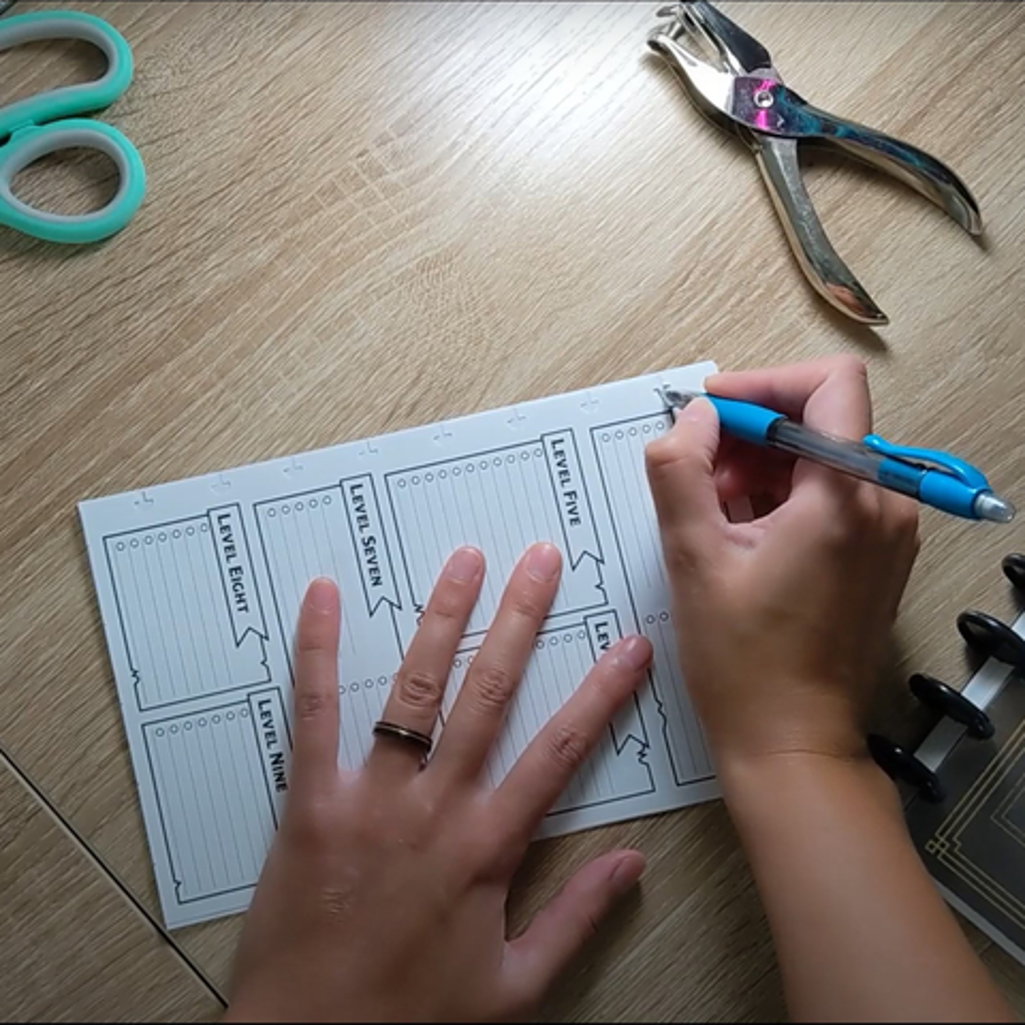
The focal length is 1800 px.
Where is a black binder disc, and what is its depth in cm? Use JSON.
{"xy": [951, 705], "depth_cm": 61.6}
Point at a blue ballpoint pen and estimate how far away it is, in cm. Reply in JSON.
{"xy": [865, 458], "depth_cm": 58.6}
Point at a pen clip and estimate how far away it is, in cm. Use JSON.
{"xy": [929, 460], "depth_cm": 58.7}
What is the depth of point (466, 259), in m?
0.66
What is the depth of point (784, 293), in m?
0.66
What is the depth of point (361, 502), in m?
0.64
